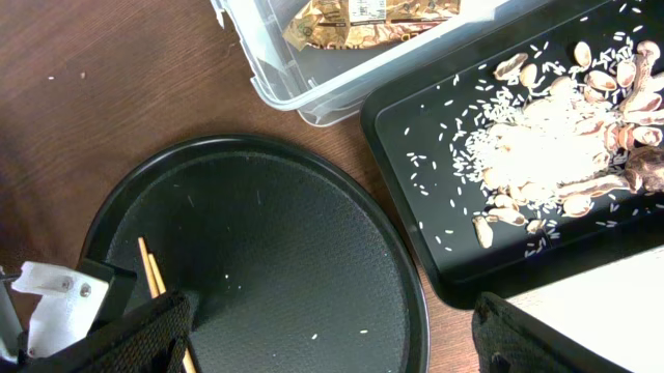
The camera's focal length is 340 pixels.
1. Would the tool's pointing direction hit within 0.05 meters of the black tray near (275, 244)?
No
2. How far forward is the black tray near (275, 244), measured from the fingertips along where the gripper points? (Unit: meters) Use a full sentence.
The forward offset of the black tray near (275, 244) from the gripper's fingertips along the approach axis is 0.199 meters.
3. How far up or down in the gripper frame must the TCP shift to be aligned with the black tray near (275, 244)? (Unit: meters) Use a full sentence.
In the gripper frame, the vertical correction needed to align with the black tray near (275, 244) is 0.114 meters down.
